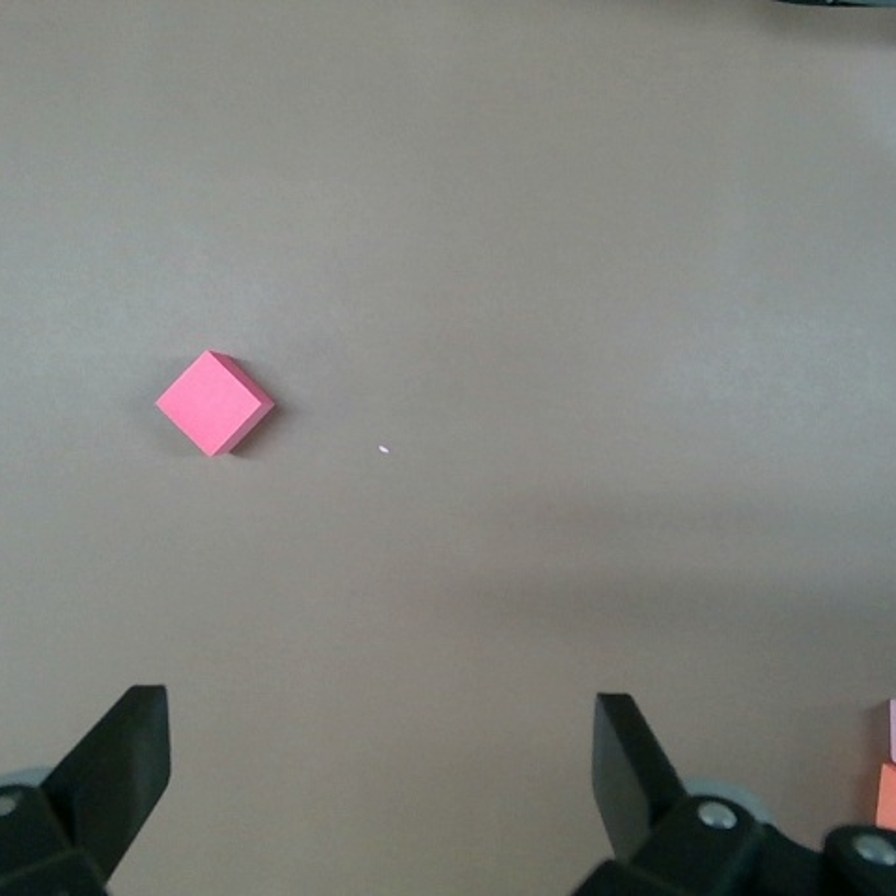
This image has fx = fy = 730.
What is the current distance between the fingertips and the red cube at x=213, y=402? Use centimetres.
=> 43.4 cm.
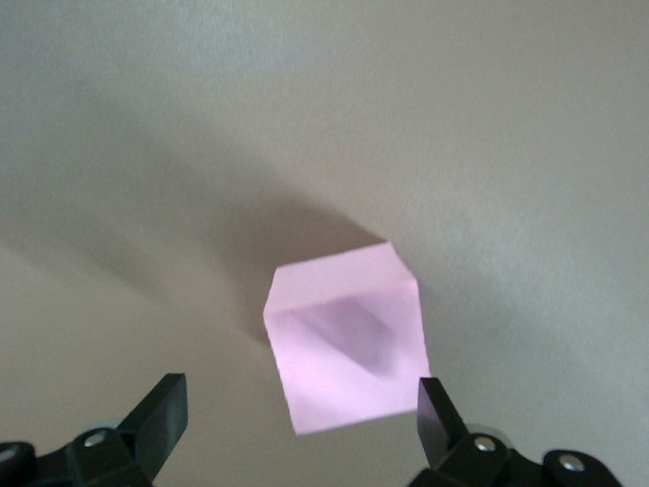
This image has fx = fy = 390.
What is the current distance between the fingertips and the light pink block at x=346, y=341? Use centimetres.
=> 3.2 cm.
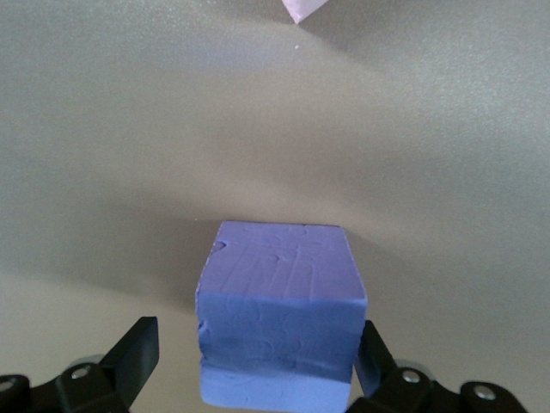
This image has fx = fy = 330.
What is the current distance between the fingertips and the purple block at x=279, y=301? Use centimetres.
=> 6.4 cm.
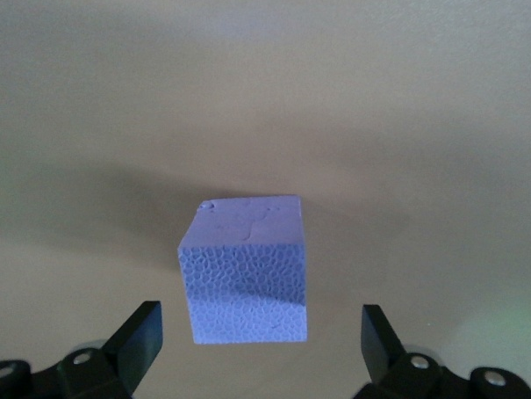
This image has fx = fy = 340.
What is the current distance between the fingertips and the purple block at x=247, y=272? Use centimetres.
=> 3.1 cm.
